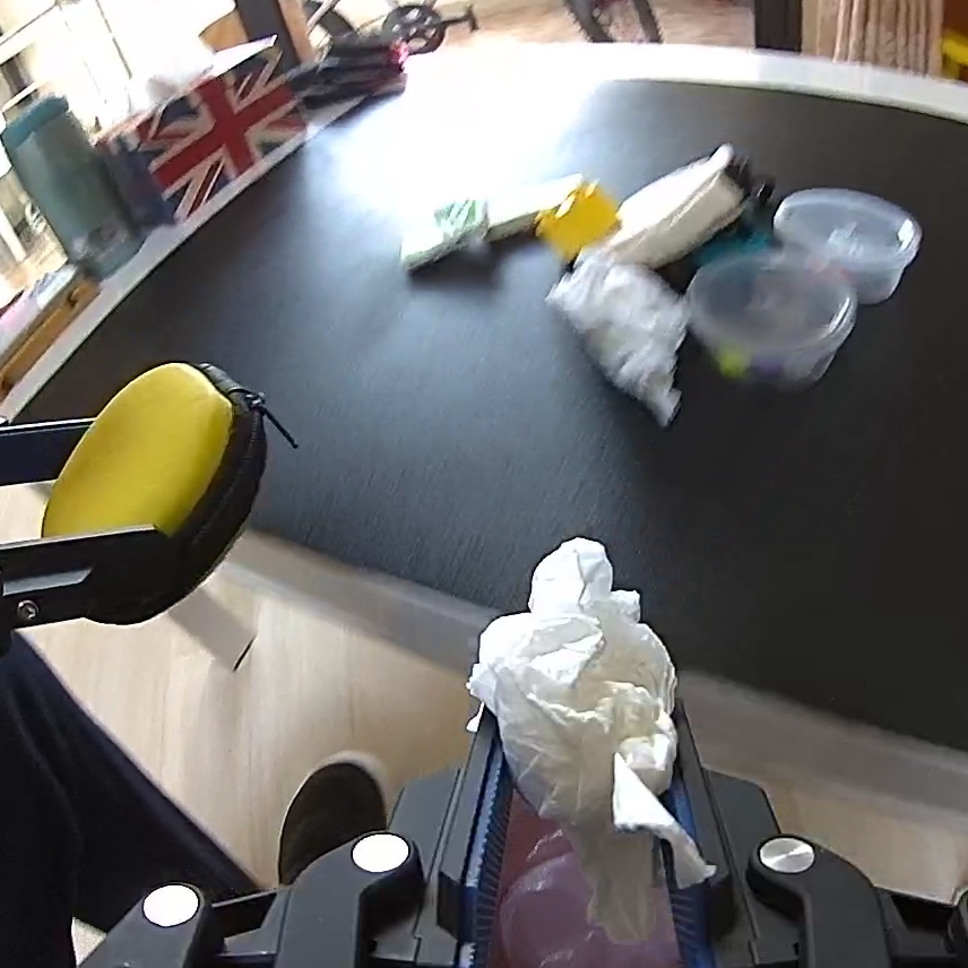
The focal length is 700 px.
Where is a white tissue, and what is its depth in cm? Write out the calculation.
Position in the image: (579, 685)
Edges: (517, 784), (671, 707)
Span in the image = √((671 - 517)² + (784 - 707)²) = 172 px
True span ≈ 2.7 cm
Distance from the camera = focal length × true span / span in the image = 700 × 2.7 / 172 = 11.0 cm
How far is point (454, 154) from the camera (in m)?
0.401
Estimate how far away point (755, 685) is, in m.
0.178
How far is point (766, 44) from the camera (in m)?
1.238
